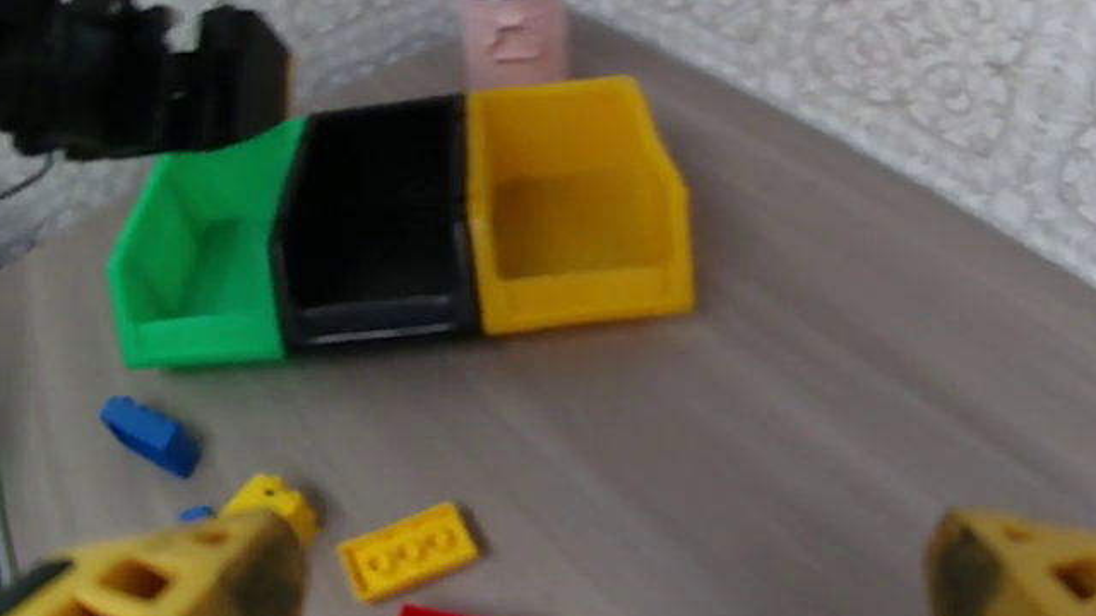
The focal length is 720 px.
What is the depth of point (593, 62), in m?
0.696
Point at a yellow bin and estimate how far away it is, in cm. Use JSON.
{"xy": [579, 233], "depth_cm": 49.9}
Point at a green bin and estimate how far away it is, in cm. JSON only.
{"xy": [190, 271], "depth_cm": 46.3}
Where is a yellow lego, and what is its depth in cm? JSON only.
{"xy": [427, 544], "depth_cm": 31.0}
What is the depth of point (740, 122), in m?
0.613
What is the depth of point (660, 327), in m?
0.434
